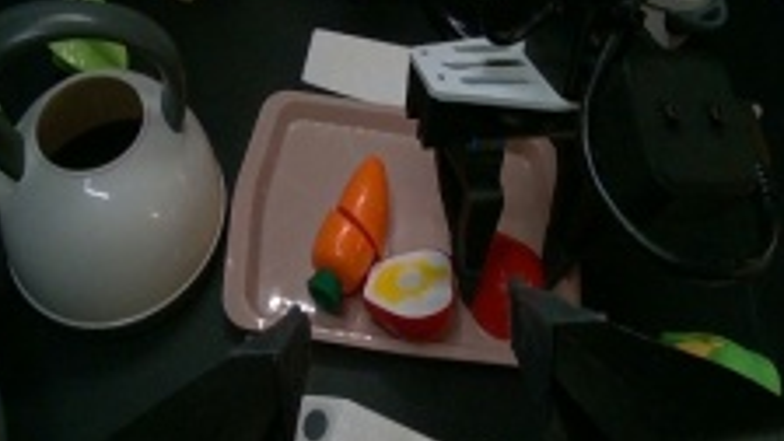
<question>I'd like to know the width of the carrot. Measure in metres. Just the number.</question>
<answer>0.034</answer>
<question>How far is the white kettle from me, looking through this camera in metres? Just the number.</question>
<answer>0.268</answer>
<question>How far are the white kettle @ (x=99, y=197) and the carrot @ (x=358, y=211) from each other in metres? Just the number.</question>
<answer>0.133</answer>
